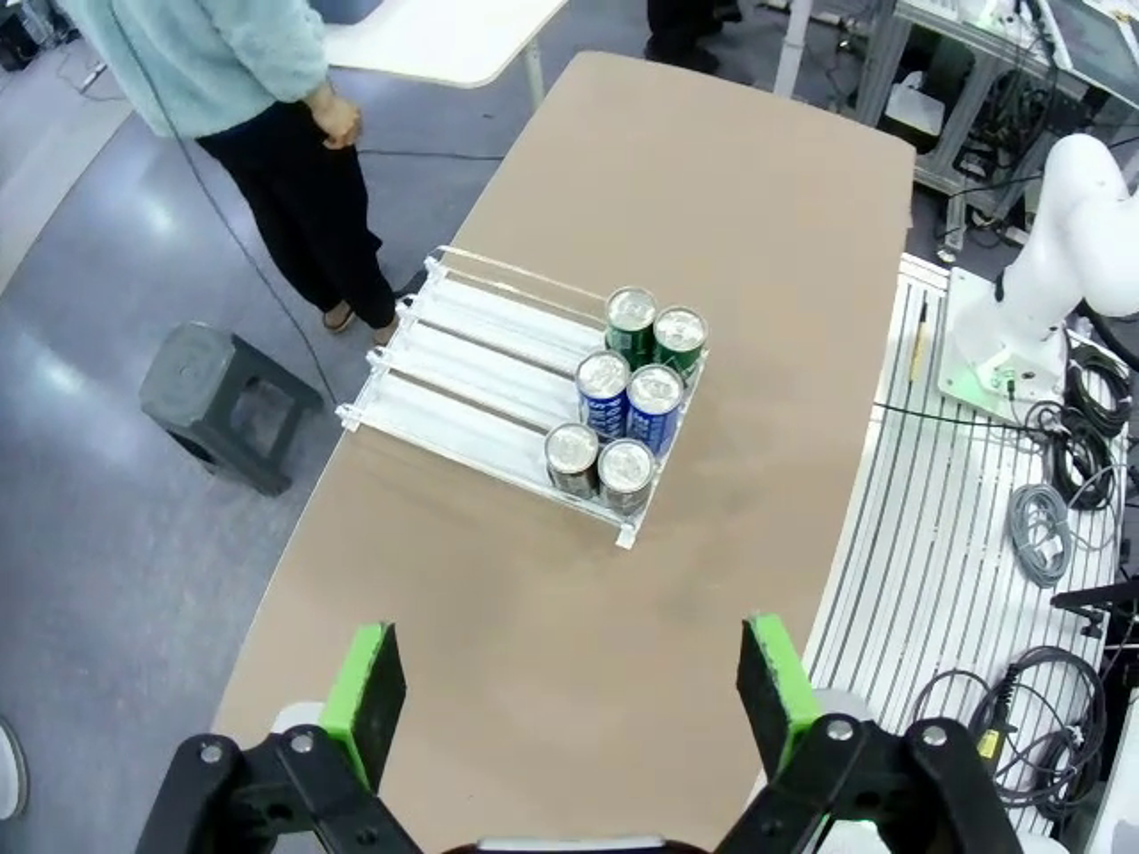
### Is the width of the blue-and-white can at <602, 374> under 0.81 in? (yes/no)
No.

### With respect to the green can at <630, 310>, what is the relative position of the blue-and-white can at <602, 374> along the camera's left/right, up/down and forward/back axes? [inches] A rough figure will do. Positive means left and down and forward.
[+1, +3, -1]

